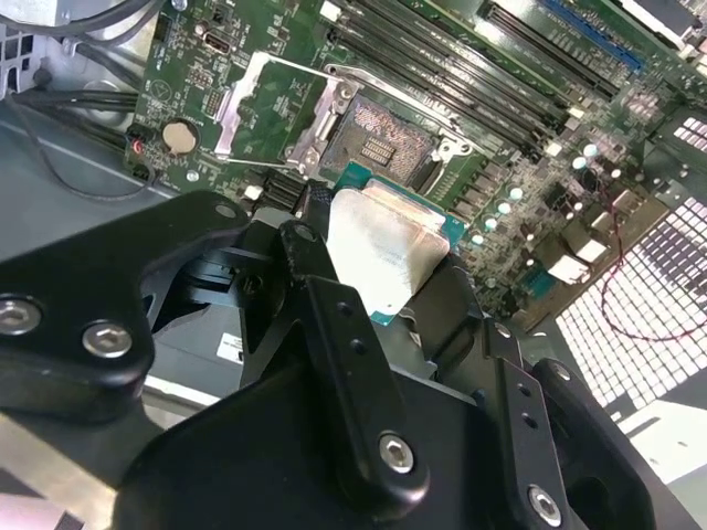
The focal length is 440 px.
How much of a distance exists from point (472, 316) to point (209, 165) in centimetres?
22.1

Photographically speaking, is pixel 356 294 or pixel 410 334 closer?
pixel 356 294

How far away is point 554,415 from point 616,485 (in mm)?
20

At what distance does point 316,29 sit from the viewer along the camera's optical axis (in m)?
0.238

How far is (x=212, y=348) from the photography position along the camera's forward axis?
0.222m

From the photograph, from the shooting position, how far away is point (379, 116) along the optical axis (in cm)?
26.1

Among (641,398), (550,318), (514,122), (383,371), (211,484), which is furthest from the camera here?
(550,318)

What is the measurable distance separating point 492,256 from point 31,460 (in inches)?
12.04

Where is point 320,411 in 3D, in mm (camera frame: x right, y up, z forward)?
(-5, -24, 71)

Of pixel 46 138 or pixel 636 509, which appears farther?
pixel 46 138

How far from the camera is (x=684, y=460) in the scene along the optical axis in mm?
506

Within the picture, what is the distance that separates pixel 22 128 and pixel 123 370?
28.9 cm

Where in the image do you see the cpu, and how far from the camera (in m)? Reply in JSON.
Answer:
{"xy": [388, 248], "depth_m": 0.145}

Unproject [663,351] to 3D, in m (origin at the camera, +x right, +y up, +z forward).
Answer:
(0.164, -0.047, 0.228)

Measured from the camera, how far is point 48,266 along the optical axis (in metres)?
0.065

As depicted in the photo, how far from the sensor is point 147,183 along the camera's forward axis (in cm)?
27.5

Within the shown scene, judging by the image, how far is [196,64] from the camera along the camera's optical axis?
251mm

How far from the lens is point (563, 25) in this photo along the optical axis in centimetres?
23.4
